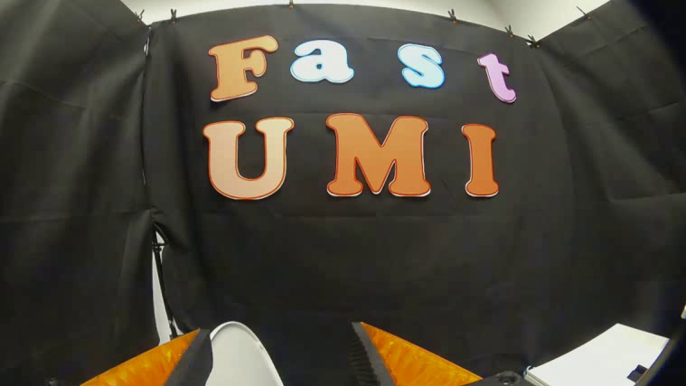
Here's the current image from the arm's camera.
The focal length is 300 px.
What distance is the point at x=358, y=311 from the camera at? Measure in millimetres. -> 1068 millimetres
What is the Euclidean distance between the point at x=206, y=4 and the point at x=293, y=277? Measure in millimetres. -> 1589 millimetres
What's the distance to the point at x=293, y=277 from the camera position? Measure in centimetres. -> 105.6 centimetres
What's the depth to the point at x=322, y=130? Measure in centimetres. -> 108.9 centimetres
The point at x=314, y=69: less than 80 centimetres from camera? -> no
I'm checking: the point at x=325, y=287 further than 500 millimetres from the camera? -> yes
